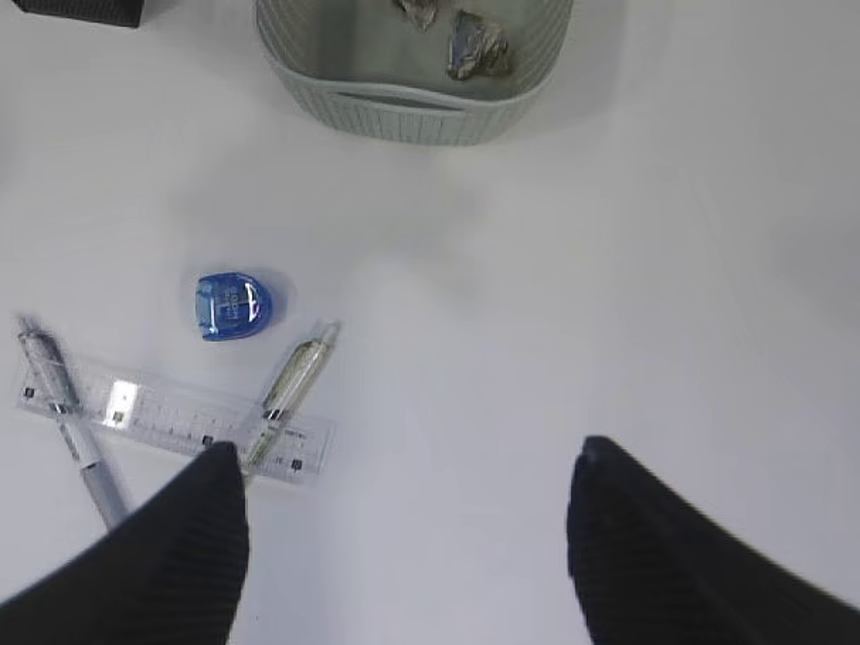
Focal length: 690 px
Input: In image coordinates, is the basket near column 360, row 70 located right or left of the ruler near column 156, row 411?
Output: right
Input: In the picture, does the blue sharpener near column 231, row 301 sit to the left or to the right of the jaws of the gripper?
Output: left
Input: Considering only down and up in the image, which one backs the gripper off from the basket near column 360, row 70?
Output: down
